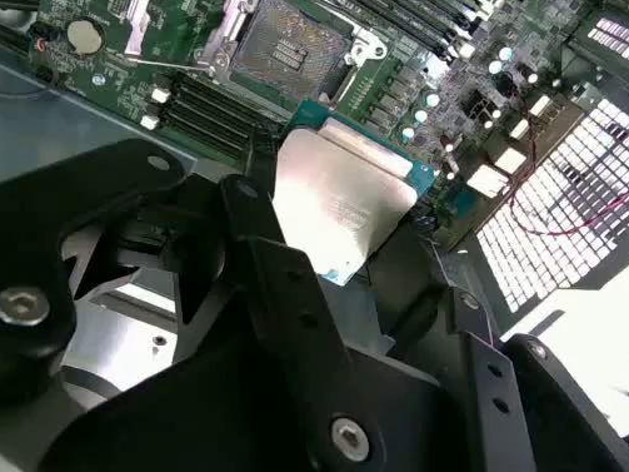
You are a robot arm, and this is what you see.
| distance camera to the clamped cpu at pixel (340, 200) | 147 mm |
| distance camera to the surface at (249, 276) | 83 mm |
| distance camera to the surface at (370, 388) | 81 mm |
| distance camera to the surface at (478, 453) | 72 mm |
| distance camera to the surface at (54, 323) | 60 mm |
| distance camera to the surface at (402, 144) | 340 mm |
